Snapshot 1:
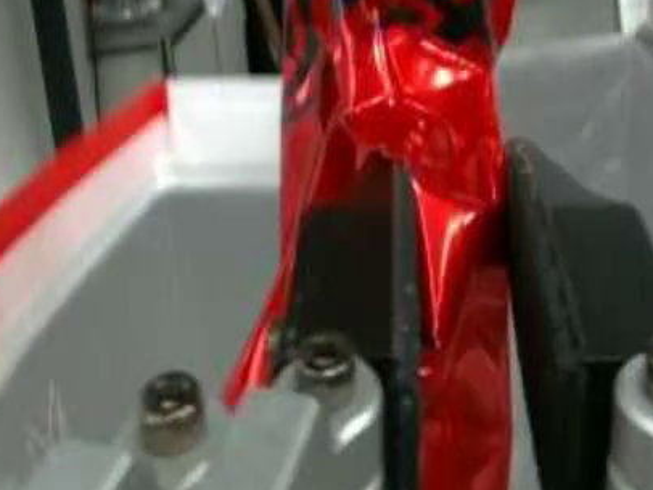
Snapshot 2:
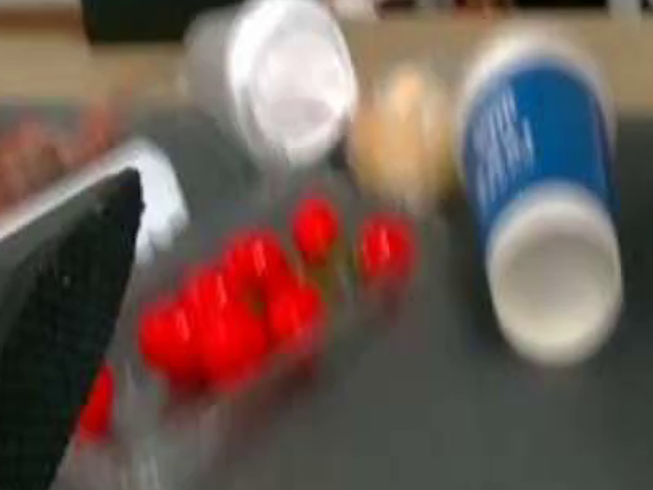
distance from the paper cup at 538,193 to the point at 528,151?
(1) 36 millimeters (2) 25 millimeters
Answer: 2
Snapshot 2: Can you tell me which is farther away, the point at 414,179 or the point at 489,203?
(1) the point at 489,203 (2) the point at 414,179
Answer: 2
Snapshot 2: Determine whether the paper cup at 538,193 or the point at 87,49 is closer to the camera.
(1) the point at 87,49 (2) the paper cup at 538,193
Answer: 2
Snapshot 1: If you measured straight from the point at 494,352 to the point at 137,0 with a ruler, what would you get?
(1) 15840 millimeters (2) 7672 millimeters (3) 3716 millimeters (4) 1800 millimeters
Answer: 4
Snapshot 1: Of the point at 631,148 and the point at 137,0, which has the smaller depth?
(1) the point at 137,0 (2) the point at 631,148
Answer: 2
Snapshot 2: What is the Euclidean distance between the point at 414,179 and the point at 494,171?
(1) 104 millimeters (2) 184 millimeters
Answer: 1
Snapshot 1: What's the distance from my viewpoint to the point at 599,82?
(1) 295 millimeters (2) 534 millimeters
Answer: 1
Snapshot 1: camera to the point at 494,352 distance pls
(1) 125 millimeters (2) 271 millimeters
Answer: 1
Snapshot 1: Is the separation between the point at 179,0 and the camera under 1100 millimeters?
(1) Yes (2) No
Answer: 2
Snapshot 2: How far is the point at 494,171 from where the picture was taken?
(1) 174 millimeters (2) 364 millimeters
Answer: 2
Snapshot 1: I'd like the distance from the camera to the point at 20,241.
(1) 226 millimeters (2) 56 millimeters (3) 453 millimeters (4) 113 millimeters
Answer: 1
